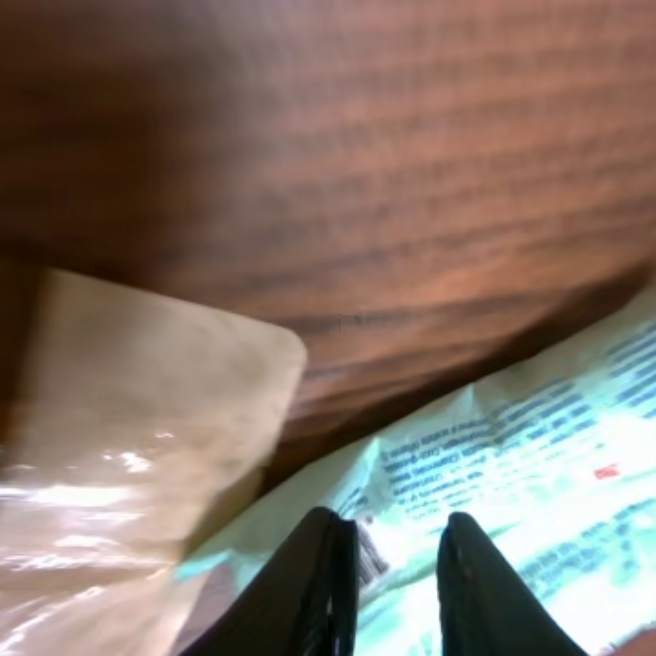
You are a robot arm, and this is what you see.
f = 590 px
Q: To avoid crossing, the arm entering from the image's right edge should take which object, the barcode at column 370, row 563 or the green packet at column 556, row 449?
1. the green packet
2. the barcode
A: 1.
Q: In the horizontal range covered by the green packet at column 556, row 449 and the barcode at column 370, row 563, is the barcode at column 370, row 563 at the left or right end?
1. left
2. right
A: 1.
